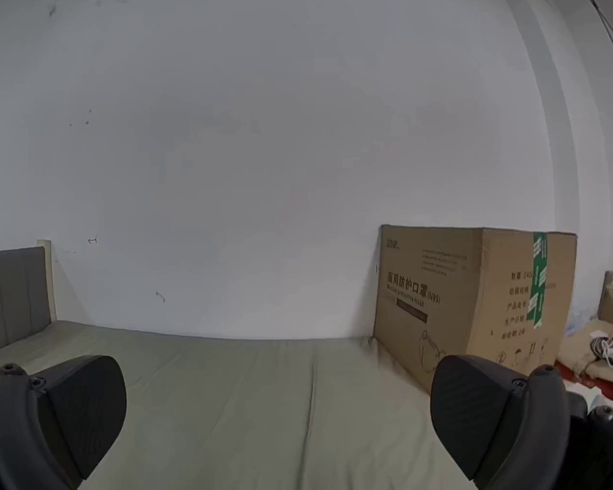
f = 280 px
**Do you think pixel [441, 304] or pixel [296, 132] is closer to the camera? Tell me briefly.**
Pixel [441, 304] and pixel [296, 132] differ in depth, and the closer of them is pixel [441, 304].

**Do you think pixel [298, 53] or pixel [425, 423] is closer to the camera? Tell me briefly.**
Pixel [298, 53] and pixel [425, 423] differ in depth, and the closer of them is pixel [425, 423].

**Do you think pixel [473, 280] or pixel [211, 240] is closer to the camera? Tell me briefly.**
Pixel [473, 280] and pixel [211, 240] differ in depth, and the closer of them is pixel [473, 280].

**Pixel [234, 201] is how far from the camera? Tell me briefly.**
The depth of pixel [234, 201] is 105.5cm.

